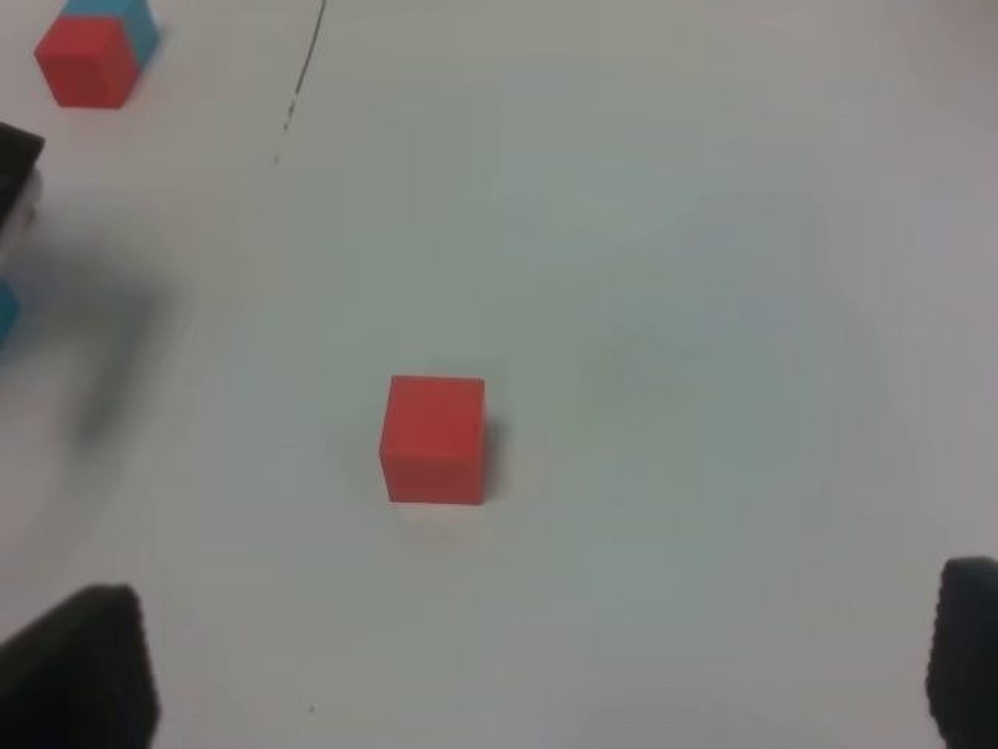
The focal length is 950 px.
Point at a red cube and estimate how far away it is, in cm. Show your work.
Position in the image: (432, 439)
Edges: (431, 502), (436, 376)
Size in the image = sqrt((436 - 431)^2 + (502 - 376)^2) = 126 px
Real size: about 5.4 cm
Depth = focal length * real size / size in the image = 950 * 5.4 / 126 = 40.7 cm
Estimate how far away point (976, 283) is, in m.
0.496
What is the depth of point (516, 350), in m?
0.465
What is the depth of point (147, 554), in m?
0.394
